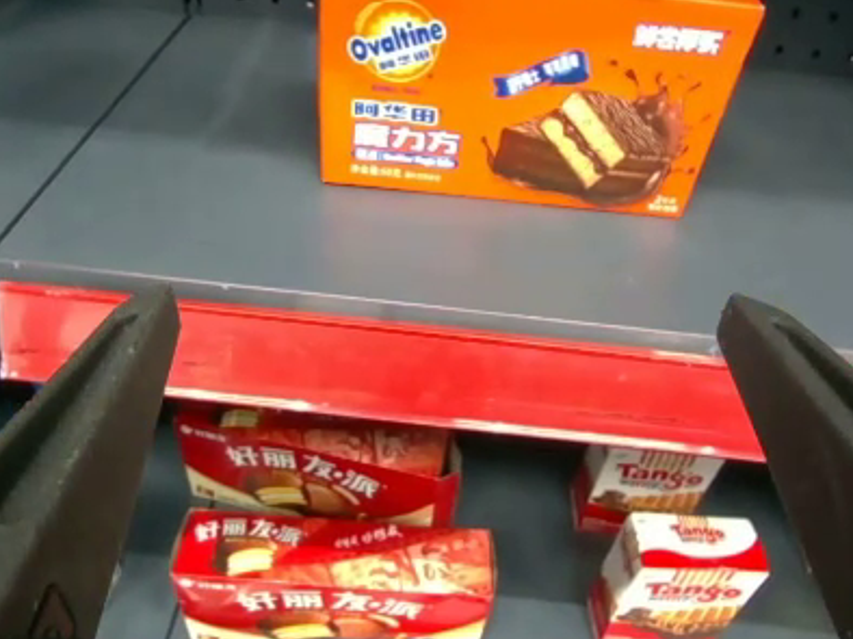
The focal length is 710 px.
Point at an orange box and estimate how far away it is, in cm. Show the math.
Location: (537, 74)
Opposite edges: (320, 55), (727, 97)
Apparent span = √((727 − 320)² + (97 − 55)²) = 409 px
Physical span ≈ 17.5 cm
Distance = focal length × physical span ÷ apparent span = 710 × 17.5 ÷ 409 = 30.4 cm
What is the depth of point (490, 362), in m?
0.281
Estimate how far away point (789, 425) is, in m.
0.102
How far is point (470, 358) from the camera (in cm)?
28.1
